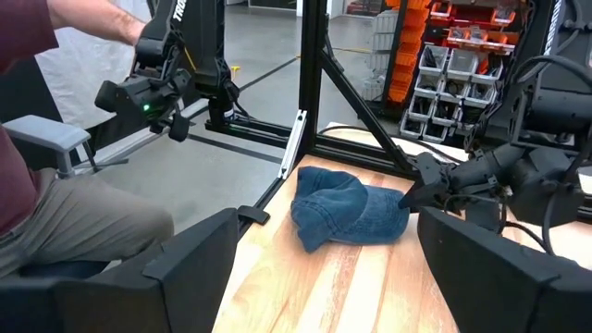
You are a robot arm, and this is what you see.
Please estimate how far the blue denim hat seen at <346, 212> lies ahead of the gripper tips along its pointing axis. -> Counting only the direction the gripper points, the blue denim hat seen at <346, 212> is ahead of the jaw tips by 31.0 centimetres.
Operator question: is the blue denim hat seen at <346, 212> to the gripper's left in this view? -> no
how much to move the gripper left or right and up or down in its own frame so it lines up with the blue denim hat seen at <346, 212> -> In the gripper frame, pointing the fingers straight at the blue denim hat seen at <346, 212> calls for a shift of 6.4 centimetres to the right and 16.8 centimetres down.
